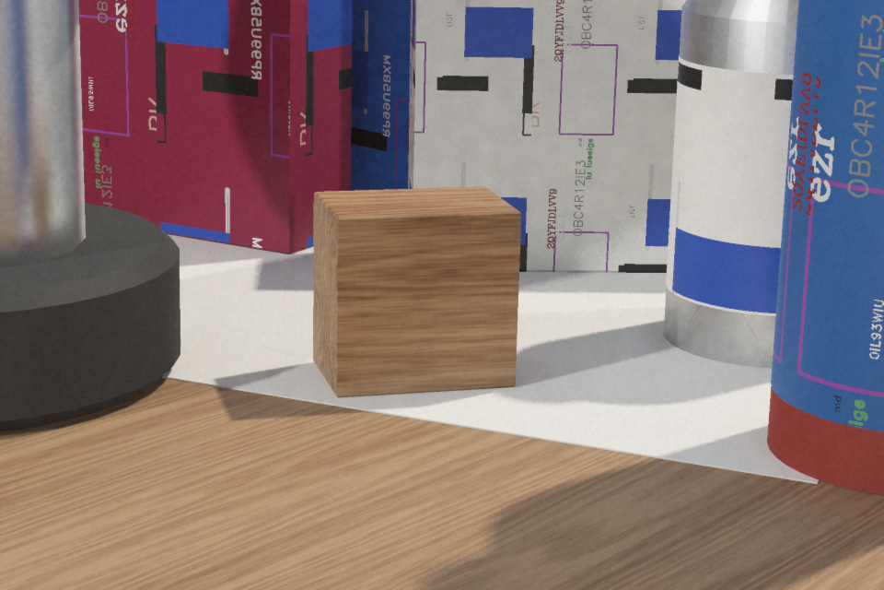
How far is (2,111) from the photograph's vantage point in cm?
44.5

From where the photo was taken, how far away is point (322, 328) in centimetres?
48.6

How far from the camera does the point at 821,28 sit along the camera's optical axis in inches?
15.87

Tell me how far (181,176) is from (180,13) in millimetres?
57

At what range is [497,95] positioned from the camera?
588 mm

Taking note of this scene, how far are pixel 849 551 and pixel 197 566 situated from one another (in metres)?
0.136

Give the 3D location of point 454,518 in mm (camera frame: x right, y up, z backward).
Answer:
(3, -49, -395)

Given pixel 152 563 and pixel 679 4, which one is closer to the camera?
pixel 152 563

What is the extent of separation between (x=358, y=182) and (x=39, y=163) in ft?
0.747

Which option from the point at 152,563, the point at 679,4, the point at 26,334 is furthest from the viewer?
the point at 679,4

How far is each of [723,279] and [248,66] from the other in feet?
0.631

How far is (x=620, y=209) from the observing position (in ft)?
1.968

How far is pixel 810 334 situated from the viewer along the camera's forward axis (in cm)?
41.7

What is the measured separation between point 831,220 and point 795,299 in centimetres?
2.3

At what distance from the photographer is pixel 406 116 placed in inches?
25.47

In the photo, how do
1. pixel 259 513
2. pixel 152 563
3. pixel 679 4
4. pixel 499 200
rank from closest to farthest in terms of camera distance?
pixel 152 563 → pixel 259 513 → pixel 499 200 → pixel 679 4

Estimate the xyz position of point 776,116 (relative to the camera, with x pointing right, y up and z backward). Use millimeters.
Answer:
(90, 48, -488)

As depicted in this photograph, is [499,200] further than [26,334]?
Yes

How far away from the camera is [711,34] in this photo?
494 millimetres

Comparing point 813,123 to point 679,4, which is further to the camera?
point 679,4

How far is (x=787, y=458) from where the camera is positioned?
1.411 feet

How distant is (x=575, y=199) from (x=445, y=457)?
18.6cm

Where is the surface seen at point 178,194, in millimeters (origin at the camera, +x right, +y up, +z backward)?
(-93, 35, -637)
